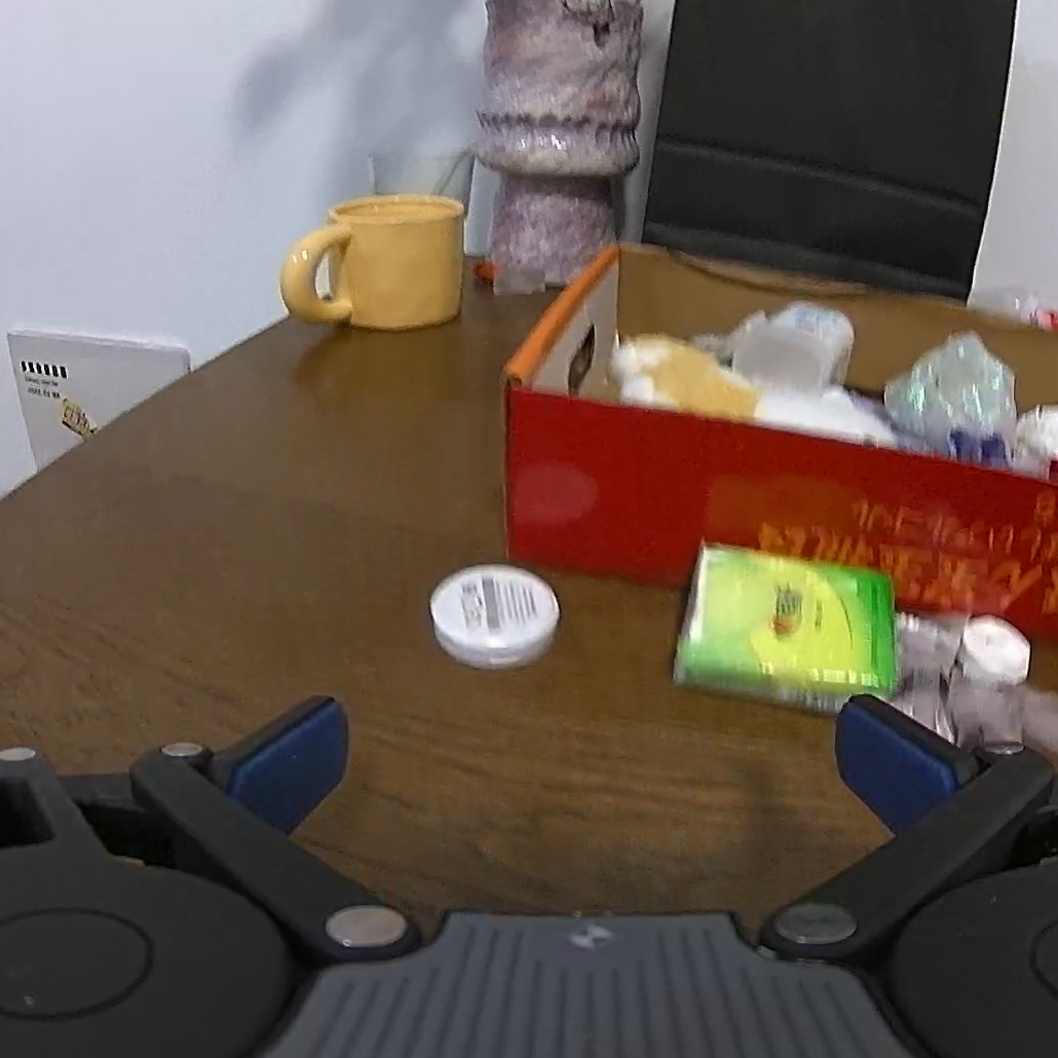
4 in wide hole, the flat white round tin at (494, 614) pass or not yes
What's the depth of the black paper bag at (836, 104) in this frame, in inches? approx. 18.8 in
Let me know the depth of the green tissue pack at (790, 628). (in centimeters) approx. 22.6 cm
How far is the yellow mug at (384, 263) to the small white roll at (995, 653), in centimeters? approx. 41.7 cm
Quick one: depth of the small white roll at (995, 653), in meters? approx. 0.240 m
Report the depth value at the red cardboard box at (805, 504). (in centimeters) approx. 24.4 cm
